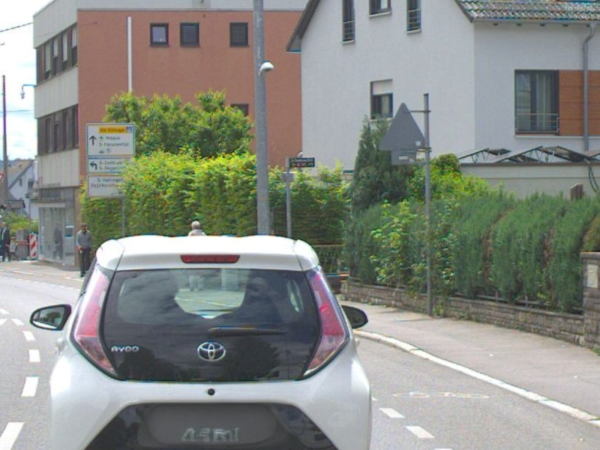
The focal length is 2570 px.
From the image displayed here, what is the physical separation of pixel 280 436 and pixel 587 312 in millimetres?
20773

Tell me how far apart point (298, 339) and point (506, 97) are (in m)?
52.7

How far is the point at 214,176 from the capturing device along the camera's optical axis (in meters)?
68.5

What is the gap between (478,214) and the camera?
40.5m

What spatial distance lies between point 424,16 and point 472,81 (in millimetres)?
3430

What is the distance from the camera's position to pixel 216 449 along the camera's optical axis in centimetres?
1204

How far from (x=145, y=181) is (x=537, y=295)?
145ft

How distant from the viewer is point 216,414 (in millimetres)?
12067

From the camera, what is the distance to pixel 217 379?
12.2m

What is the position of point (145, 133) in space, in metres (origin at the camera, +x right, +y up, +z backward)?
(-4.75, 2.80, -78.86)

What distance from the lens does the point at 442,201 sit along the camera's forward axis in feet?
149

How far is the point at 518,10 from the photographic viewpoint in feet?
211

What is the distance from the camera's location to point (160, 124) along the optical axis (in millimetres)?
78604

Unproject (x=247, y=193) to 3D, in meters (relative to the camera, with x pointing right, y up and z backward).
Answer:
(-1.30, 0.79, -63.67)

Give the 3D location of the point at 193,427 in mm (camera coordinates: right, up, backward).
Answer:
(-502, -948, -12081)

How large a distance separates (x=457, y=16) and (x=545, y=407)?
45134 mm

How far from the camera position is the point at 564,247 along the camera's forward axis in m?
33.6

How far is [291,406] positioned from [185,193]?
5974 centimetres
